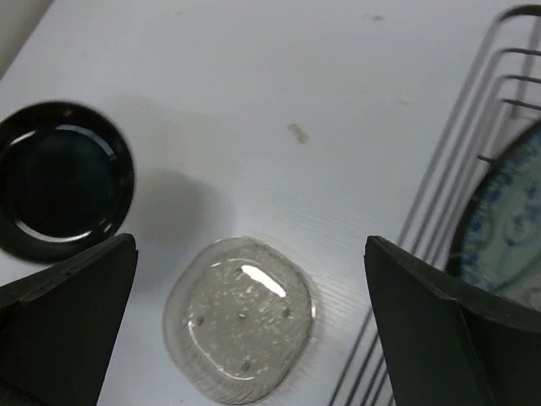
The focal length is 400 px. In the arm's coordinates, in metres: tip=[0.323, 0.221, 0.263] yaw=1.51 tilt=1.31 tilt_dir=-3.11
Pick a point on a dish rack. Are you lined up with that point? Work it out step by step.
Dish rack: at (459, 145)
Spot straight below the gripper: (350, 318)
Offset right in the picture ≈ 0.117 m
Offset up in the picture ≈ 0.153 m
Picture right, in the arm's axes = (cos(yaw), sin(yaw)) = (cos(1.51), sin(1.51)) = (0.061, 0.998)
Picture up, in the arm's axes = (-sin(yaw), cos(yaw)) = (-0.998, 0.061)
Move = offset right × picture right + offset up × picture up = 0.117 × (0.061, 0.998) + 0.153 × (-0.998, 0.061) = (-0.146, 0.126) m
Goal = tip + move = (0.323, 0.221) + (-0.146, 0.126) = (0.177, 0.347) m
Distance to move = √((-0.146)² + 0.126²) = 0.193 m
Lined up (within 0.02 m)? 0.193 ≥ 0.02, so no
